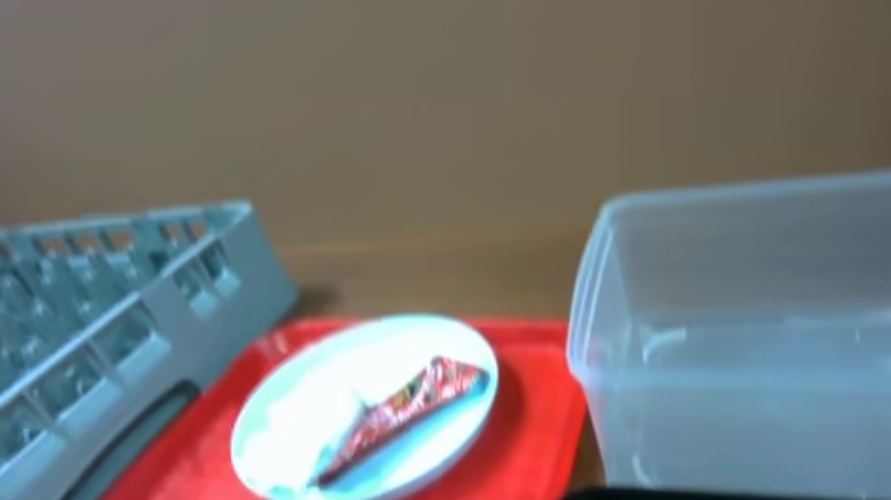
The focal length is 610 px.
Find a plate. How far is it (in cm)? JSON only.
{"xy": [344, 373], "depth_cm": 47.3}
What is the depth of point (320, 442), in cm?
41.1
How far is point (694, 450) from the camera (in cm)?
27.6
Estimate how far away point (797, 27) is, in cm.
48.8
